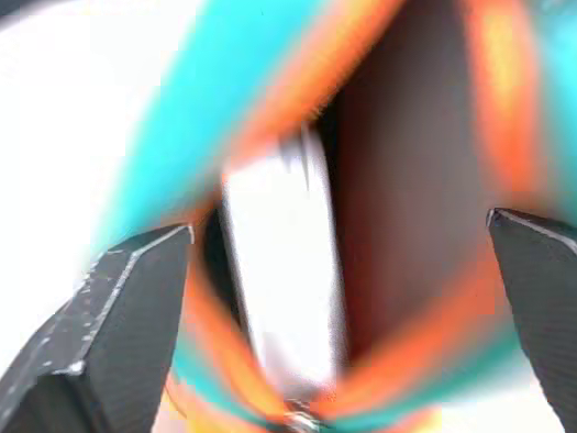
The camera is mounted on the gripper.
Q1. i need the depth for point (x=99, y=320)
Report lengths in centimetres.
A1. Roughly 6.6 cm

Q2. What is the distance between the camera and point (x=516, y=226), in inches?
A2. Roughly 3.5 in

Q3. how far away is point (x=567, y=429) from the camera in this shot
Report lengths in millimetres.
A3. Roughly 83 mm

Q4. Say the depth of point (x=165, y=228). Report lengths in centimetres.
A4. Roughly 10.0 cm

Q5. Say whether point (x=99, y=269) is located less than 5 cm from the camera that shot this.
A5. Nope

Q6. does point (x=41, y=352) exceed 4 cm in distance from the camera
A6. Yep

